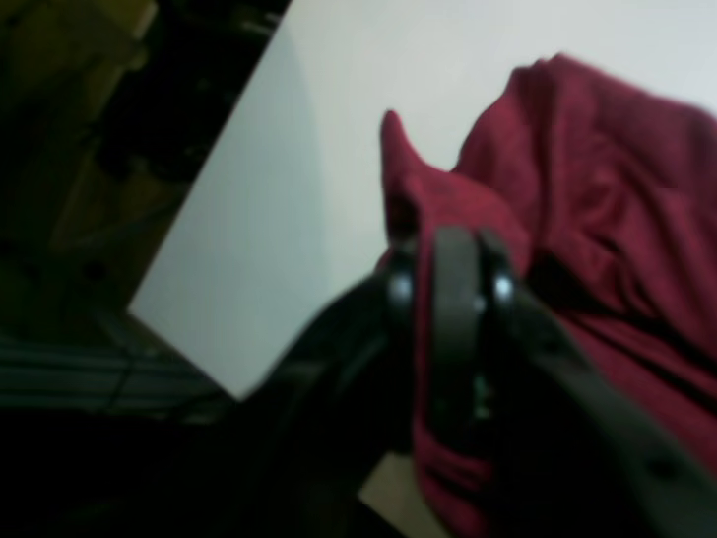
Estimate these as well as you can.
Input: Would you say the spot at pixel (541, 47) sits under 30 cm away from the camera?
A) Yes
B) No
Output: A
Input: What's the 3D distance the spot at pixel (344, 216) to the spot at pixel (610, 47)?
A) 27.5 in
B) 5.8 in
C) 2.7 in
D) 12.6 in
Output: B
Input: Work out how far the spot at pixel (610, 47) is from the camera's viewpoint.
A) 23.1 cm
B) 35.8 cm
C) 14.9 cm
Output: A
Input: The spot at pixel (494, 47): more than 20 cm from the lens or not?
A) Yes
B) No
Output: A
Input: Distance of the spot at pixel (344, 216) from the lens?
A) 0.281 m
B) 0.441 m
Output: A
